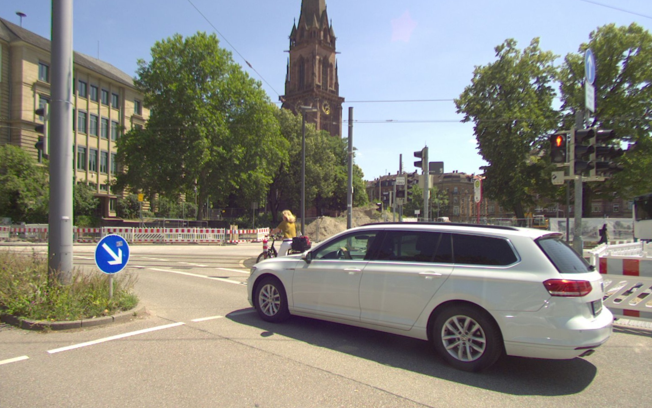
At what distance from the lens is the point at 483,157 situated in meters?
47.0

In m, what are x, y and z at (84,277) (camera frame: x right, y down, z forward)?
(-3.86, 1.14, 6.45)

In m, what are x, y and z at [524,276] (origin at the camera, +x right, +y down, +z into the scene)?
(1.82, 0.65, 4.01)

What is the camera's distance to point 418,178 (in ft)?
39.1

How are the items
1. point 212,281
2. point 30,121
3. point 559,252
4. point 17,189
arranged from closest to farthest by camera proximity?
point 559,252, point 212,281, point 17,189, point 30,121

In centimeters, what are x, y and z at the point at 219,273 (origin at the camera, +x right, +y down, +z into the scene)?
(-321, 202, 1244)

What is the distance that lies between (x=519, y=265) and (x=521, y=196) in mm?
43074

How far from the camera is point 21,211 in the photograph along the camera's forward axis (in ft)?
116

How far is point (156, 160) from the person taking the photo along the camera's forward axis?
3980 cm

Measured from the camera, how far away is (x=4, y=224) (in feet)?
115

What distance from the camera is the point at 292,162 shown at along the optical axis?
52392 millimetres

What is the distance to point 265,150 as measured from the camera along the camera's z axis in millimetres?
44033

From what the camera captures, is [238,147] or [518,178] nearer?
[518,178]

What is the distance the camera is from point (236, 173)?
42.6 m

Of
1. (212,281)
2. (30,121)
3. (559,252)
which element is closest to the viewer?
(559,252)

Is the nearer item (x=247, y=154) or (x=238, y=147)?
(x=247, y=154)

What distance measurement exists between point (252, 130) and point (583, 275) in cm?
4273

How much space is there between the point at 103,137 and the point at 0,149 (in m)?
19.4

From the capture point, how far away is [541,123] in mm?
41817

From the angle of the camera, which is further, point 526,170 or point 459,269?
point 526,170

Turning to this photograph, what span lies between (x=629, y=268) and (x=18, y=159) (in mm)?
43463

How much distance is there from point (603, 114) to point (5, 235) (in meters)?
54.8

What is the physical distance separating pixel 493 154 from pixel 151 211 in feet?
160
